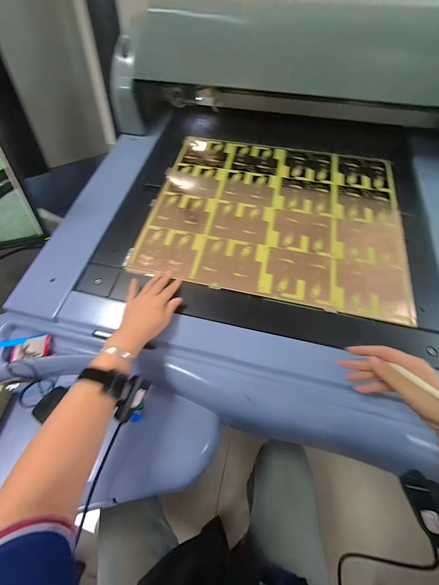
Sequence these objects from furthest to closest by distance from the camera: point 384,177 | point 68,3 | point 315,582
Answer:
1. point 68,3
2. point 384,177
3. point 315,582

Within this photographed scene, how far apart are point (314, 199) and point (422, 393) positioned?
471mm

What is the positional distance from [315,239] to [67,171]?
3.174 feet

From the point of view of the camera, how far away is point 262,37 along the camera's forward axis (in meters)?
0.791

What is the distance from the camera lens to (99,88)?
858mm

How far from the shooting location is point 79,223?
1.763 ft

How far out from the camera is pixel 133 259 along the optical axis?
1.632 feet

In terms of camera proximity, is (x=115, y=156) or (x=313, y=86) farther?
(x=313, y=86)

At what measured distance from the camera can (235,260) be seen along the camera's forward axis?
489mm

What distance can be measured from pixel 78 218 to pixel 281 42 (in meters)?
0.959

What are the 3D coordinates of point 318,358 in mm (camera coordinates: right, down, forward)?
(175, 116, 379)

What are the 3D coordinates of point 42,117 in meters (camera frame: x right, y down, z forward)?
(-0.606, -0.601, 0.735)

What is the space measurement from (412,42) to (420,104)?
0.492 ft

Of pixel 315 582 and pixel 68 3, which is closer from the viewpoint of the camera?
pixel 315 582

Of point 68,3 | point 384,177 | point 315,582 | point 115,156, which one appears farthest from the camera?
point 68,3

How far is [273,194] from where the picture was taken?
571 mm

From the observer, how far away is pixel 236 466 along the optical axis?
0.977 m

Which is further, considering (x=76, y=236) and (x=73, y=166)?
(x=73, y=166)

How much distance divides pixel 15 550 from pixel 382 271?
655 mm

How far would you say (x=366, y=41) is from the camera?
0.643m

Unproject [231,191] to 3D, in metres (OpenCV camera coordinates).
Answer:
(0.032, -0.274, 0.582)

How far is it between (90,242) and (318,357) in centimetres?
56.7

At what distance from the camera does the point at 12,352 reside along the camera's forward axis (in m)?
0.417
